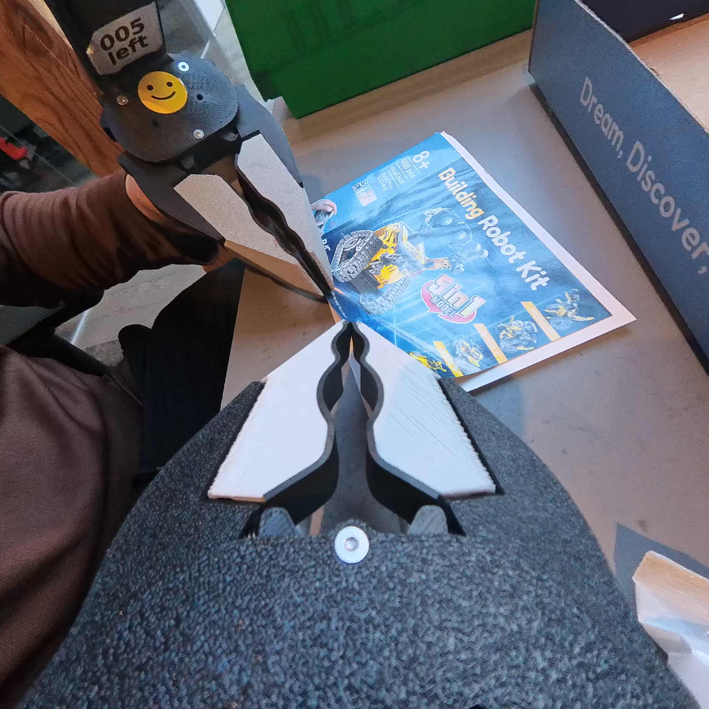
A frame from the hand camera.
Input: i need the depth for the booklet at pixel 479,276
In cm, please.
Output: 17.3
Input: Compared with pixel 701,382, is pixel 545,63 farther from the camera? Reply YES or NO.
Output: YES.
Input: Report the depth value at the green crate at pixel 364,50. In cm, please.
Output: 26.9
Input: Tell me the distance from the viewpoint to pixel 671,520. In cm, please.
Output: 10.9
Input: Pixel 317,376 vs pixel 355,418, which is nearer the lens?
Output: pixel 317,376
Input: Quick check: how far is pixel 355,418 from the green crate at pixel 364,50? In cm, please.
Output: 32.7
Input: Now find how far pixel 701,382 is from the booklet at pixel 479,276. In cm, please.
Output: 10.3
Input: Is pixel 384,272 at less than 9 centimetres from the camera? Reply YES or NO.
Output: NO.
